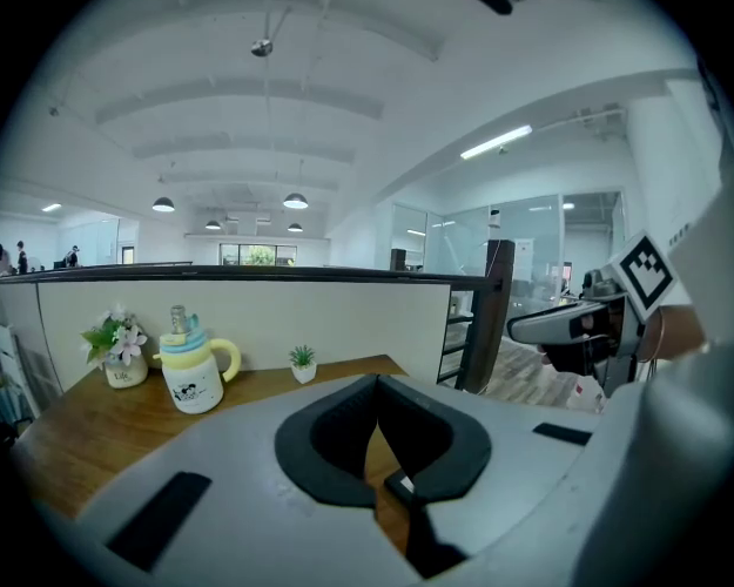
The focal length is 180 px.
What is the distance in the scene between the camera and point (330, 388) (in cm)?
8.8

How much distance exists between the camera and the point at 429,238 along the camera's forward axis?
12.093 ft

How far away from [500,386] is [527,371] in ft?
1.976

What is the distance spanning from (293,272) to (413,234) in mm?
3562

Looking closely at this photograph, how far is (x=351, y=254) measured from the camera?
4.118 m

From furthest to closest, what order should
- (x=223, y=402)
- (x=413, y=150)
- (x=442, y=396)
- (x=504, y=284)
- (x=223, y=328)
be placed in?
1. (x=413, y=150)
2. (x=504, y=284)
3. (x=223, y=328)
4. (x=223, y=402)
5. (x=442, y=396)

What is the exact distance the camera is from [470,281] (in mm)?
804

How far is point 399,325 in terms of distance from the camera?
0.598 m

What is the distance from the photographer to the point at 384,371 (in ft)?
1.610

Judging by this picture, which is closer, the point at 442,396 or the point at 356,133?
the point at 442,396

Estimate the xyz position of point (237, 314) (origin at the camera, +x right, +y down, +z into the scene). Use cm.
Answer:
(-33.2, 5.4, 39.9)

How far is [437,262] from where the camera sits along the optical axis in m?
3.844

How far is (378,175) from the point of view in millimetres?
2398

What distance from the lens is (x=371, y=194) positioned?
2.644 metres

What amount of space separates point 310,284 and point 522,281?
3.154 m

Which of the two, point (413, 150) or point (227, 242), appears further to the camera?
point (227, 242)

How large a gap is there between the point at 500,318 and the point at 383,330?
955 mm

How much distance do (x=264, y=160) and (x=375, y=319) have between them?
13.961 ft

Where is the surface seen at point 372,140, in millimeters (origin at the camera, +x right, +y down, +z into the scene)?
(80, -2648, 2467)

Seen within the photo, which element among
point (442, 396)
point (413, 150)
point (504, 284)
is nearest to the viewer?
point (442, 396)

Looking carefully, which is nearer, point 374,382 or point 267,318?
point 374,382

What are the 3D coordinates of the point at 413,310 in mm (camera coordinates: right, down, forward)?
(167, 61, 612)

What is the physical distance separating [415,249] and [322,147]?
282.8cm
